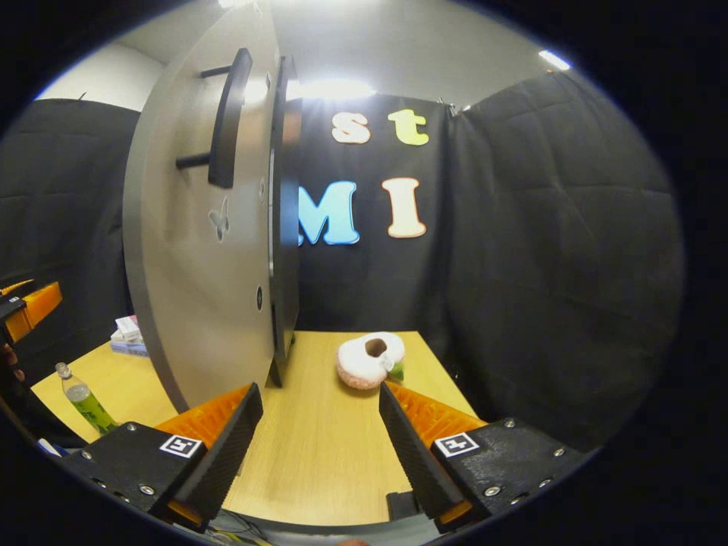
What's the distance from my viewpoint to the door at pixel [198, 265] (m)? ~0.143 m
How far back from the lens is the wooden table at pixel [319, 440] (m)? ~0.346 m
Can you tell how far pixel [432, 446] is from the camera (m)? ~0.072 m
What's the range from the camera to pixel [356, 327] (m)? ~0.939 m
